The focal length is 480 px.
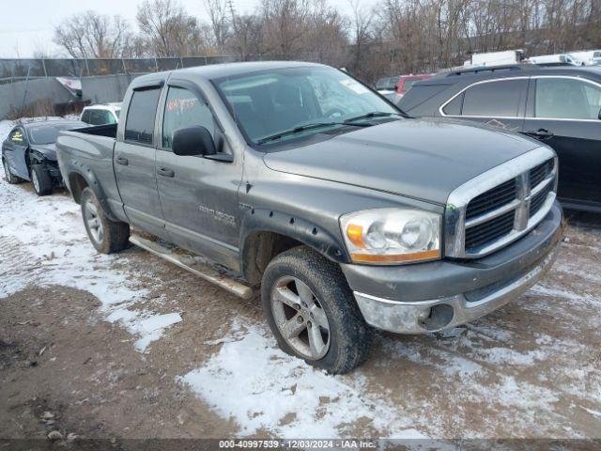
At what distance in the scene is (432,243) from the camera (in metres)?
2.57

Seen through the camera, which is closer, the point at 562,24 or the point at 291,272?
the point at 291,272

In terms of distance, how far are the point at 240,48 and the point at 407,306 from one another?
39.9 metres

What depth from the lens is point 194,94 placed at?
12.6 ft

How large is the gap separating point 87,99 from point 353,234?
2796 centimetres

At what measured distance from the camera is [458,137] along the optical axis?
3166 millimetres

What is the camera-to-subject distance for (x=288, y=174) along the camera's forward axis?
3.05 m

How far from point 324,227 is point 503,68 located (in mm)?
4467

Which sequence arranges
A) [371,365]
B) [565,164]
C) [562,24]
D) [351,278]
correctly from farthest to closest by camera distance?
1. [562,24]
2. [565,164]
3. [371,365]
4. [351,278]

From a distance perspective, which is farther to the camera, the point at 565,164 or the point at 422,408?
the point at 565,164

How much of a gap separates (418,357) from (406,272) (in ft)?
3.33

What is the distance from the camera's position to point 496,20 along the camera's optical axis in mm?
32750

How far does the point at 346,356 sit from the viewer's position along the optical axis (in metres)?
2.98

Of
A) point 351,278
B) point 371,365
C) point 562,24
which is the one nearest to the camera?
point 351,278

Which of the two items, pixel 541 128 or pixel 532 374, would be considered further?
pixel 541 128

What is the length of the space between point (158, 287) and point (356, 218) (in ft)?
9.57

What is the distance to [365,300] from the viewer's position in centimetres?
271

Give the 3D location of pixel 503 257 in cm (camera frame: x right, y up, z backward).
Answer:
(116, -19, -277)

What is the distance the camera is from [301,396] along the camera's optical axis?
3016 millimetres

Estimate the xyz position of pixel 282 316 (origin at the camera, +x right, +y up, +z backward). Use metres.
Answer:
(-0.13, -0.63, -3.38)

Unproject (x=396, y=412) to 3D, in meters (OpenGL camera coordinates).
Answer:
(0.56, -1.09, -2.83)

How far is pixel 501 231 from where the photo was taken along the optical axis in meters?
2.87

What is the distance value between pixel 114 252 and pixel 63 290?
0.97 metres
